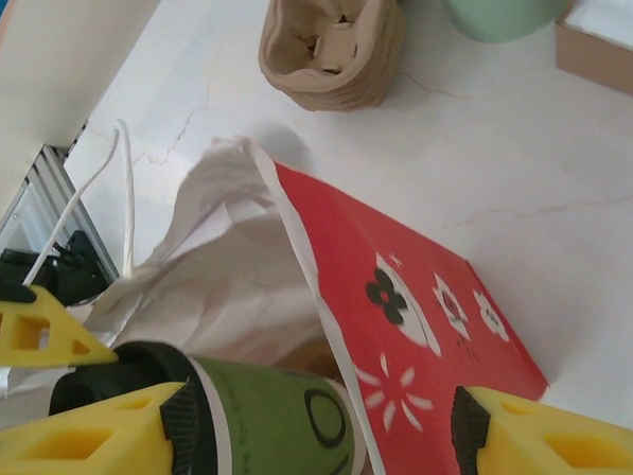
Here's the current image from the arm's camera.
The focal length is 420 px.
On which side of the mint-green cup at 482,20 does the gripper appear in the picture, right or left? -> left
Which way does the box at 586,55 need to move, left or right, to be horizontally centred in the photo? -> left
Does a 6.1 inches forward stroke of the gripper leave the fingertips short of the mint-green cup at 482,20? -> yep
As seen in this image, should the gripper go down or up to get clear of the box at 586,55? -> down
